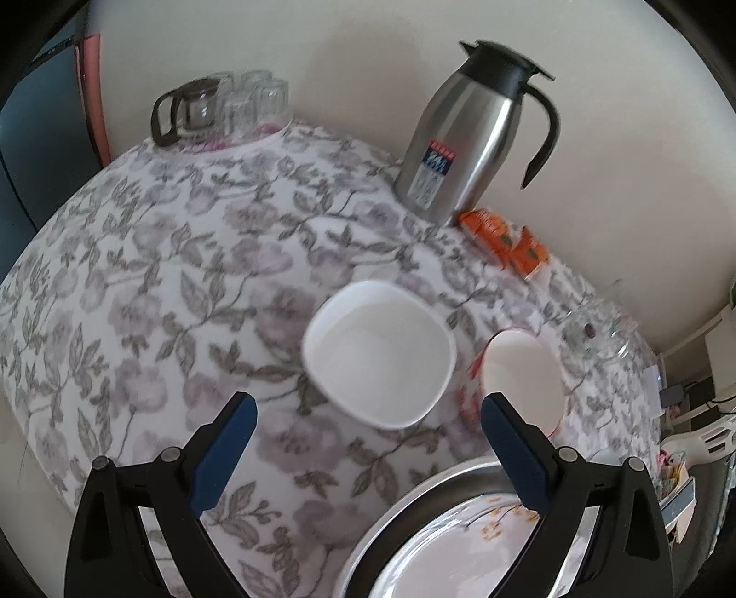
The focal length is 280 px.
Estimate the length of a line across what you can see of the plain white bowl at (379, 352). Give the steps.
Actual size ≈ 11.1 cm
Edge pixels: (320, 308), (439, 397)
Apparent size = √((439 - 320)² + (397 - 308)²) = 149 px
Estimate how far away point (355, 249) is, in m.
0.33
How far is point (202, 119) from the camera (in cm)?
34.0
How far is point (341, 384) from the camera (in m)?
0.25
